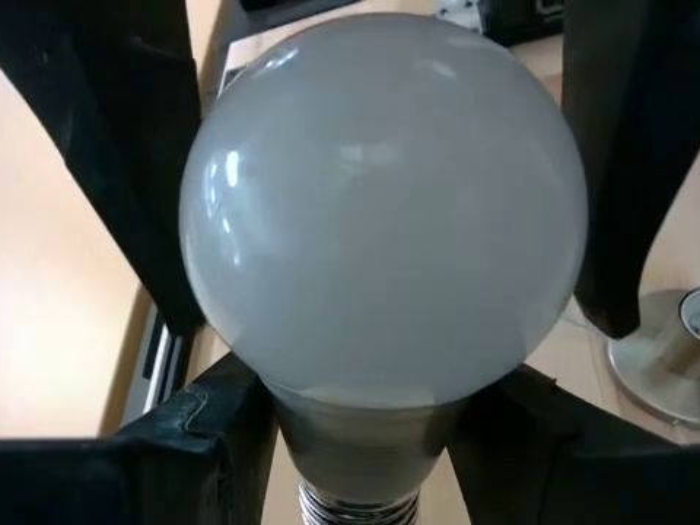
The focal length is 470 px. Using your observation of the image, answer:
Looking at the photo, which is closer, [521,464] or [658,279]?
[521,464]

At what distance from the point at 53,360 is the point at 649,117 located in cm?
62.0

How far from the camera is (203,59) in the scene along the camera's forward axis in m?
0.774

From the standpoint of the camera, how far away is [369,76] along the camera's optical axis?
63 millimetres

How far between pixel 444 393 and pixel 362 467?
28mm

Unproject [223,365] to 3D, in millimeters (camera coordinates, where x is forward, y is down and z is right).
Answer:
(81, 18, -22)

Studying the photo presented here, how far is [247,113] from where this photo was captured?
6.5 centimetres

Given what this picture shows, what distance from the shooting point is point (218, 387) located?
7.2cm

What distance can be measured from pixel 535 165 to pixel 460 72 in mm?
16

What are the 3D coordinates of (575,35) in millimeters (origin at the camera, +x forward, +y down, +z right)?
(81, -38, 38)

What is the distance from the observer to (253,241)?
0.062m

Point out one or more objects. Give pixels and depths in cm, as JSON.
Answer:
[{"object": "lightbulb", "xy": [382, 219], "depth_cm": 6.0}]

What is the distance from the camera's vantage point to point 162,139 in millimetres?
76

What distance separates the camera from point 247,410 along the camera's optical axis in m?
0.068

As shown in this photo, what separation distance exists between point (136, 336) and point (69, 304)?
12.5 cm

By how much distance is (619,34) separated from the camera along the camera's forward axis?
66 millimetres

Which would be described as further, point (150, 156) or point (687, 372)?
point (687, 372)

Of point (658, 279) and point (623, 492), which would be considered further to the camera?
point (658, 279)
